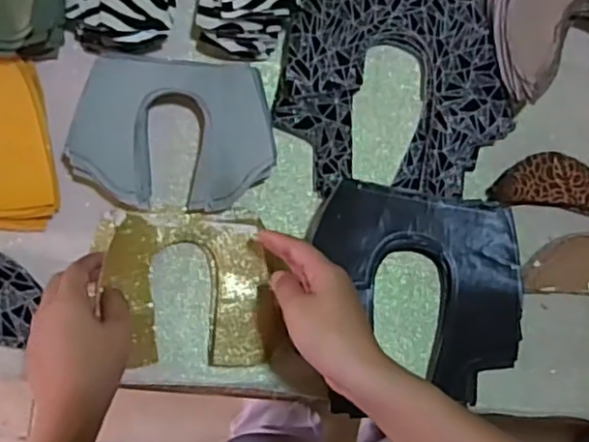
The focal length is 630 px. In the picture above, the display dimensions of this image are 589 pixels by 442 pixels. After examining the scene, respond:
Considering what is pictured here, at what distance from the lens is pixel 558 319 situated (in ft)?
1.83

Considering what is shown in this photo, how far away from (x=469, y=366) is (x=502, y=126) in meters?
0.21

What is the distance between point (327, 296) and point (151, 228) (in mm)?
170

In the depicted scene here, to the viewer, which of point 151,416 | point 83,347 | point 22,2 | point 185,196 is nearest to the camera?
point 83,347

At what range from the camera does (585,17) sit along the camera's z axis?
57.6 centimetres

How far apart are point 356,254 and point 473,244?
102mm

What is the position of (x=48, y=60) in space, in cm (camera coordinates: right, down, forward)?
(-20.5, -13.3, 54.6)

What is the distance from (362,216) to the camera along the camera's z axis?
0.53 metres

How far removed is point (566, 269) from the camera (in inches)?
21.90

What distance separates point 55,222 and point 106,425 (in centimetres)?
73.5

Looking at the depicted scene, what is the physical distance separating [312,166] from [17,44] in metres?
0.25

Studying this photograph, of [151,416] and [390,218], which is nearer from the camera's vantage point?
[390,218]

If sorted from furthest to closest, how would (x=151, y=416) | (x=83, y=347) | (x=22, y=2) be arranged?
1. (x=151, y=416)
2. (x=22, y=2)
3. (x=83, y=347)

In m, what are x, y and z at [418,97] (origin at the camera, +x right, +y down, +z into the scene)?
(0.112, -0.110, 0.571)

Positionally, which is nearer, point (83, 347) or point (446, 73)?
point (83, 347)

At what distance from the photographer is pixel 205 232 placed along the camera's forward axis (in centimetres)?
52.5

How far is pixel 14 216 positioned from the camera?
0.51 m

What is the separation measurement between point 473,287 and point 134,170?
0.29 m

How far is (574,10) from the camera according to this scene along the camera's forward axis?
565mm

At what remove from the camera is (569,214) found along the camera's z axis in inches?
22.86

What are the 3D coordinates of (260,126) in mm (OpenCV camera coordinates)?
(-26, -76, 522)

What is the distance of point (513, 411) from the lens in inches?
21.33

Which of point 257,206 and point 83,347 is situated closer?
point 83,347
